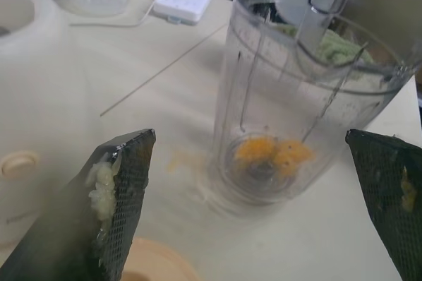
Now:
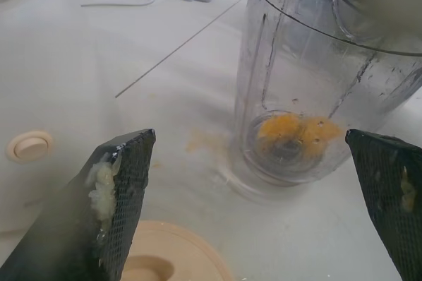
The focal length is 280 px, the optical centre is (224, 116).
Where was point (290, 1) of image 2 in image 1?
[260, 44]
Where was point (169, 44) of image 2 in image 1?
[155, 65]
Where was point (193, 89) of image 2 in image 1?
[176, 110]
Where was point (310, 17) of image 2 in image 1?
[278, 59]
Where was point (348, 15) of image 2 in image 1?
[308, 60]
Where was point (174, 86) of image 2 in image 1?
[158, 106]
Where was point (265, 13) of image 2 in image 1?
[240, 51]
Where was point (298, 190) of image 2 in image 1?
[272, 209]
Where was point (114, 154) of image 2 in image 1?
on the gripper
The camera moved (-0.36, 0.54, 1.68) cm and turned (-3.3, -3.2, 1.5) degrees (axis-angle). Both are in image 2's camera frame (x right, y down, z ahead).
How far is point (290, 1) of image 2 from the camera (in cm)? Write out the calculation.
Same point in image 1: (260, 44)
Lens distortion: small
With the camera's turn undone = (260, 44) rotated by (3.3, 3.2, -1.5) degrees = (275, 25)
Disparity in y = 25 − 1 = 24 px
Pixels from centre = 25 − 116 = -91 px
Depth = (focal length × move down − pixels from centre × move ahead) / disparity = (280 × 0.54 − (-91) × 1.68) / 24 = (151.2 − (-152.88)) / 24 = 304.08 / 24 = 12.7 cm
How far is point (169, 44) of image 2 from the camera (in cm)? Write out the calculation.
Same point in image 1: (155, 65)
Lens distortion: small
With the camera's turn undone = (155, 65) rotated by (3.3, 3.2, -1.5) degrees = (169, 51)
Disparity in y = 51 − 44 = 7 px, too small to triangulate
Depth by eye ≈ 37.6 cm
